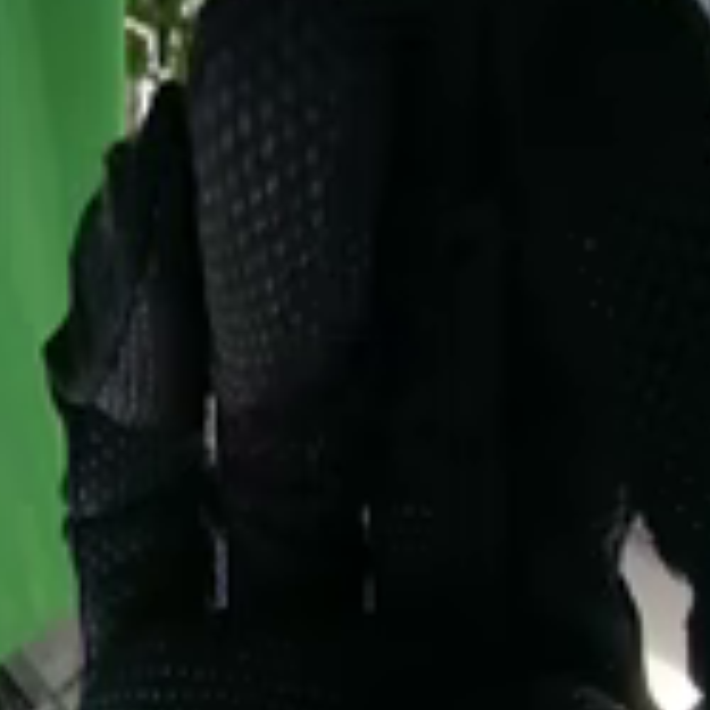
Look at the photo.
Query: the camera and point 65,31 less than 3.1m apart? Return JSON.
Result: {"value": true}
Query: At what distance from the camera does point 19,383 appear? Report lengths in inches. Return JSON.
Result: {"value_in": 52.7}
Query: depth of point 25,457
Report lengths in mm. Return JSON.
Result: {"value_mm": 1372}
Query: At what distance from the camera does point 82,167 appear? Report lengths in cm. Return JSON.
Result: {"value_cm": 137.2}
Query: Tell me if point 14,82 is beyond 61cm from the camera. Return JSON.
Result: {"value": true}
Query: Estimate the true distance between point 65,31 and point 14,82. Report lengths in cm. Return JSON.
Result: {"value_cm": 12.0}
